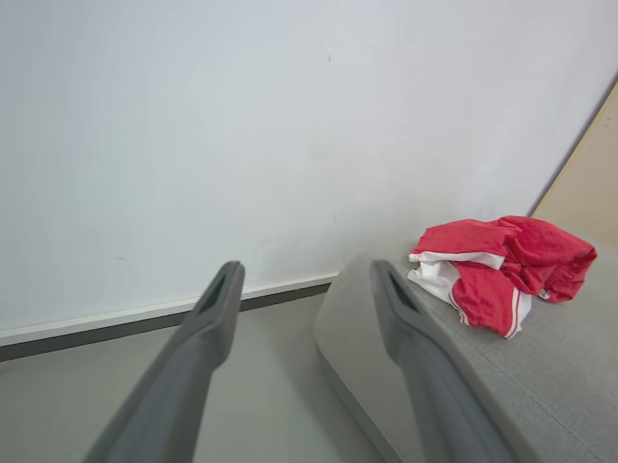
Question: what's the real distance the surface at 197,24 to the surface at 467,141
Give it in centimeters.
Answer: ~79.5 cm

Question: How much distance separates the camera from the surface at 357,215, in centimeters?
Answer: ~85.4 cm

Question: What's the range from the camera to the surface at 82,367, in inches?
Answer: ~21.7 in

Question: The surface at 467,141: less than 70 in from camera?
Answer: yes

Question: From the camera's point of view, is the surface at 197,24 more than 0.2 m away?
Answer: yes

